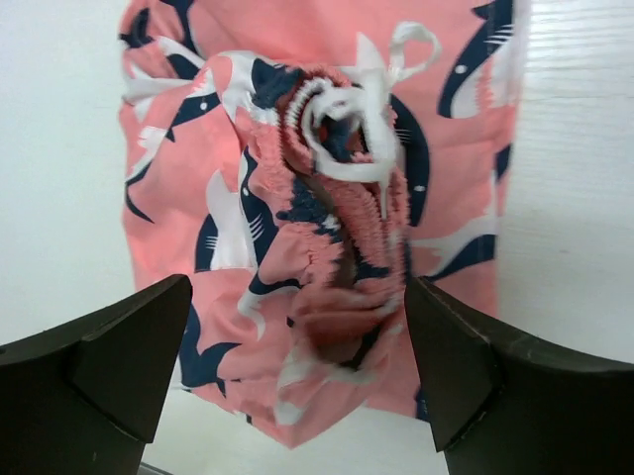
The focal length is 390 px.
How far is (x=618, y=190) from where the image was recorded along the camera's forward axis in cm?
21.4

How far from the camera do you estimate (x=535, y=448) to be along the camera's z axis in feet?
0.216

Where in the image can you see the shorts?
(327, 148)

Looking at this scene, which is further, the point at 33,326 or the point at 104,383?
the point at 33,326

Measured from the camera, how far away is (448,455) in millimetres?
103

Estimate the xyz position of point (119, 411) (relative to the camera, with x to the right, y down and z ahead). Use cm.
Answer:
(-4.9, 4.3, 9.7)

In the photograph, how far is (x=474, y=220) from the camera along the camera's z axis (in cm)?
24.0

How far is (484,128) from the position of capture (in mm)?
221

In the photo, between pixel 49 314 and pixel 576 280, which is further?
pixel 49 314

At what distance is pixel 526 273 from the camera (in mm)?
240

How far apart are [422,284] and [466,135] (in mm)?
131

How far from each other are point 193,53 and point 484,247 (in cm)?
22.4

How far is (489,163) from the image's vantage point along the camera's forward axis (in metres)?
0.227

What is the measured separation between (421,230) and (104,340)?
193 millimetres

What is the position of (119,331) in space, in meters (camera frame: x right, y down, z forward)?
(-0.049, 0.023, 0.097)

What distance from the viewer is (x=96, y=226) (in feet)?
1.150

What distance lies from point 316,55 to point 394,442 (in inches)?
11.21
